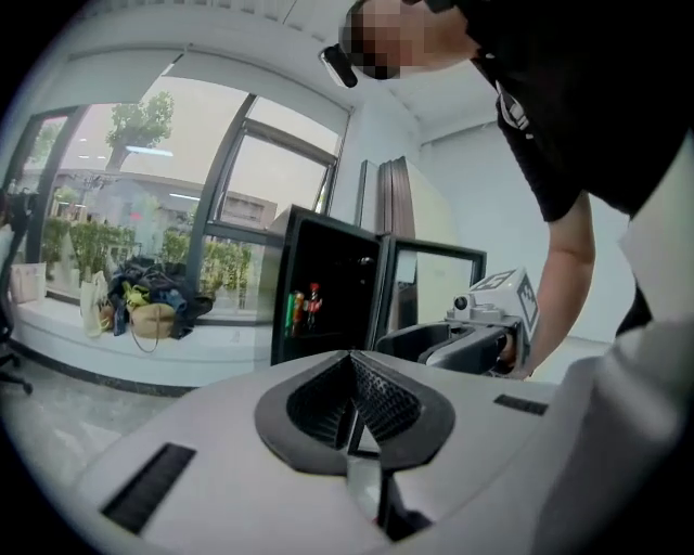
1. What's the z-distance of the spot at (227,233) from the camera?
About 96.3cm
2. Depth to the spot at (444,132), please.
About 141.3cm
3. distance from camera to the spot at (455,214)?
About 143.0cm
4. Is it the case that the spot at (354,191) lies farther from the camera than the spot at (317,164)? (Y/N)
N
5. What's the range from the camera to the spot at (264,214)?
About 115.2cm
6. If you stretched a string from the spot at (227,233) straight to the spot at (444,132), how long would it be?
About 245.7cm
